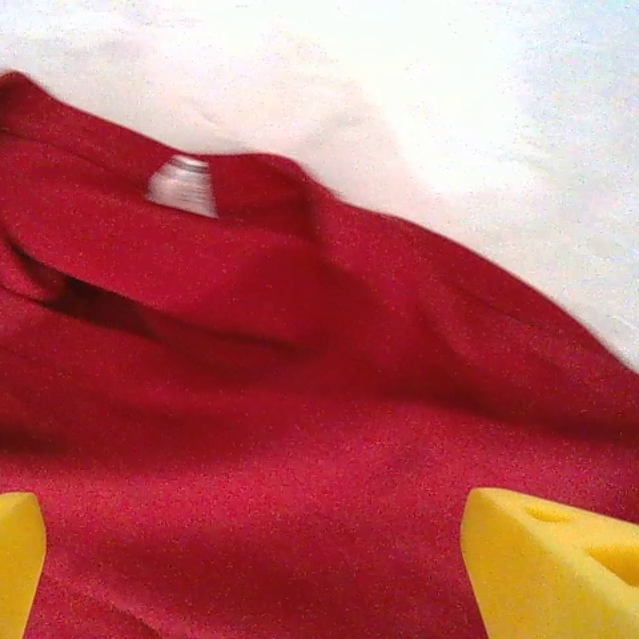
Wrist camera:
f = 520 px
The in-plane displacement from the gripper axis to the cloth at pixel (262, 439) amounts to 0.6 cm to the right and 5.7 cm down.
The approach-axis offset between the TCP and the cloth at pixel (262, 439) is 9.2 cm.
